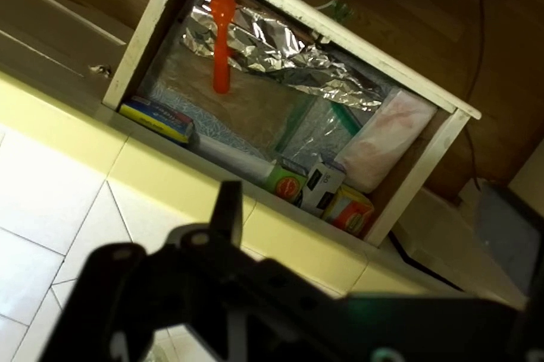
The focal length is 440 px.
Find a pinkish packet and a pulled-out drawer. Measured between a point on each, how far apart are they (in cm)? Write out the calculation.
Pinkish packet: pixel (387, 136), depth ≈ 64.2 cm
Pulled-out drawer: pixel (146, 23), depth ≈ 53.5 cm
Offset in the image plane ≈ 35.0 cm
Depth offset = 64.2 − 53.5 = 10.7 cm
Distance = √(offset in the image plane² + depth offset²) = √(35.0² + 10.7²) = 36.6 cm
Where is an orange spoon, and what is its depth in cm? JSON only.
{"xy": [221, 44], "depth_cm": 59.6}
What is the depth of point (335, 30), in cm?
53.5
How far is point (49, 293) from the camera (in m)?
0.508
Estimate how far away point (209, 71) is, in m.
0.627
